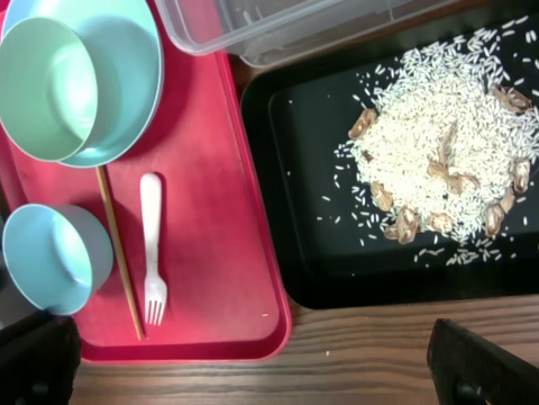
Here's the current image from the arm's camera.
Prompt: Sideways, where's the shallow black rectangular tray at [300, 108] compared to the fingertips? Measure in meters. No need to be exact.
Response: right by 0.04

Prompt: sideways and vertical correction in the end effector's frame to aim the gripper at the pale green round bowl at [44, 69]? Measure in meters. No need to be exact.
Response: left by 0.20 and up by 0.04

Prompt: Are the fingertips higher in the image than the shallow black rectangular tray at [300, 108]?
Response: No

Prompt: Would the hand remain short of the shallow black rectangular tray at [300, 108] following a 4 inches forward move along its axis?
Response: Yes

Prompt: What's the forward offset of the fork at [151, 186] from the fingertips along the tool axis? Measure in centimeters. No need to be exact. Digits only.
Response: 25

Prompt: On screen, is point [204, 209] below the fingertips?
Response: No

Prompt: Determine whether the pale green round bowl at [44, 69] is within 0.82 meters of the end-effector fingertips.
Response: Yes

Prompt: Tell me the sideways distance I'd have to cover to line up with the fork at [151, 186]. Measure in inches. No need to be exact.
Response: left by 4

